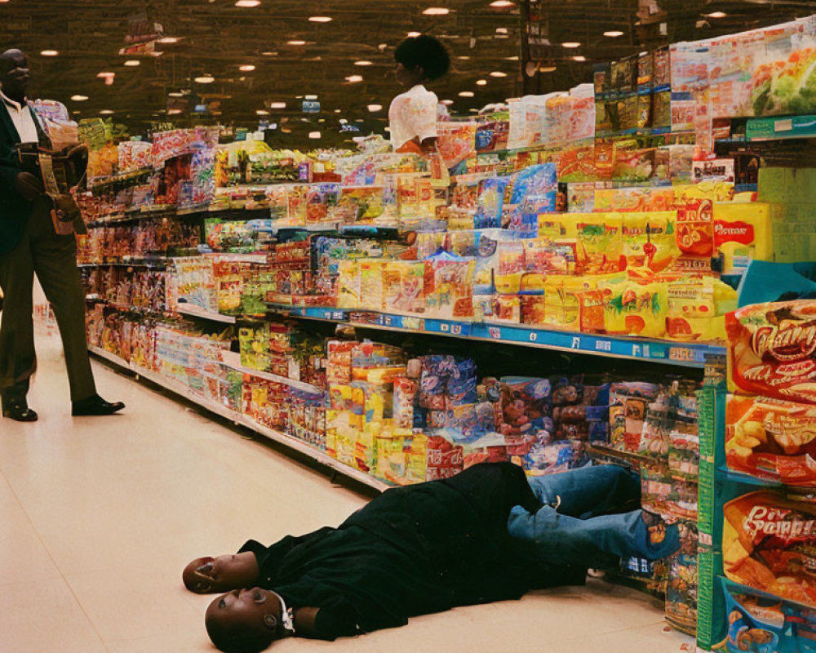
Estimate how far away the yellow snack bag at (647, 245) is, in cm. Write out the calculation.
Opposite edges: (654, 211), (654, 272)
Actual size ≈ 19.4 cm
Size in pixels = 272 − 211 = 61 px
Focal length ≈ 1020 px
Distance = focal length × actual size ÷ size in pixels = 1020 × 19.4 ÷ 61 = 324.4 cm
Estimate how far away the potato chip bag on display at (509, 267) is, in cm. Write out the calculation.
Opposite edges: (511, 241), (508, 294)
Actual size ≈ 19.6 cm
Size in pixels = √((511 − 508)² + (294 − 241)²) = 53 px
Distance = focal length × actual size ÷ size in pixels = 1020 × 19.6 ÷ 53 = 377.2 cm
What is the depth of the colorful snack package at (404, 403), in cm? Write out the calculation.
Opposite edges: (405, 377), (403, 428)
Actual size ≈ 21.5 cm
Size in pixels = √((405 − 403)² + (428 − 377)²) = 51 px
Distance = focal length × actual size ÷ size in pixels = 1020 × 21.5 ÷ 51 = 430.0 cm
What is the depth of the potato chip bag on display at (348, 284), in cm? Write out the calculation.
Opposite edges: (348, 260), (348, 309)
Actual size ≈ 23.9 cm
Size in pixels = 309 − 260 = 49 px
Distance = focal length × actual size ÷ size in pixels = 1020 × 23.9 ÷ 49 = 497.5 cm
